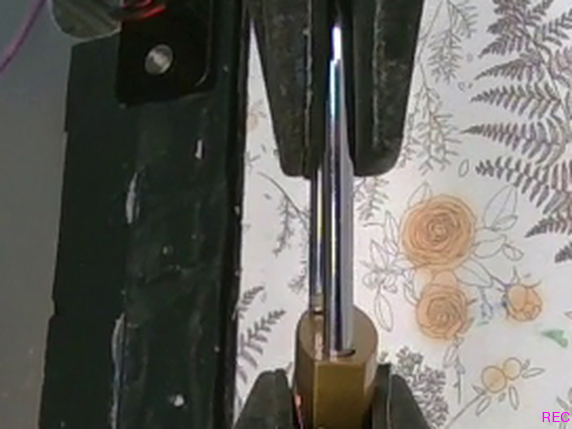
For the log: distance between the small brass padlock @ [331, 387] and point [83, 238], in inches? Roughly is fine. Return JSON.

{"value_in": 17}

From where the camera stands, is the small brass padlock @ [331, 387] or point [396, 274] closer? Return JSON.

{"value": "small brass padlock @ [331, 387]"}

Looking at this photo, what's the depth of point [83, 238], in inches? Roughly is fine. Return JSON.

{"value_in": 20}

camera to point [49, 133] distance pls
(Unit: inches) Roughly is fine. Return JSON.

{"value_in": 22}

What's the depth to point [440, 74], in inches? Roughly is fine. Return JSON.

{"value_in": 17}

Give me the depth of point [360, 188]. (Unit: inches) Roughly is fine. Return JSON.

{"value_in": 17}

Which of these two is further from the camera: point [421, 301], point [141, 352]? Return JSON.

{"value": "point [141, 352]"}

